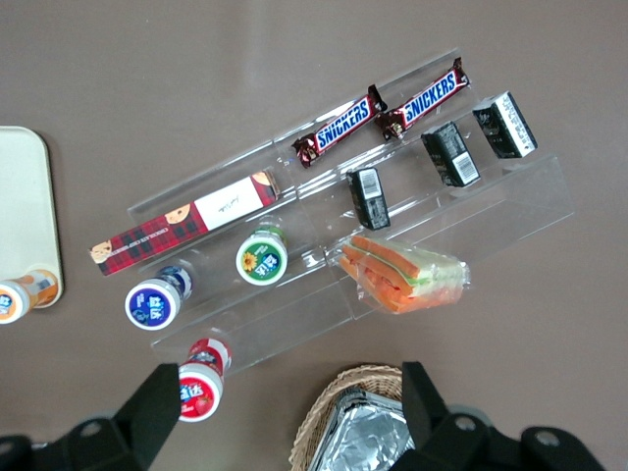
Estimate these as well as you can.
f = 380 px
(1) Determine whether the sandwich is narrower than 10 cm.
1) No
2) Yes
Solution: 2)
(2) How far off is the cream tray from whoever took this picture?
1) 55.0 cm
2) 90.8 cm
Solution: 1)
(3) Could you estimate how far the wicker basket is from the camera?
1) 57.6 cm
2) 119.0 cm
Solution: 1)
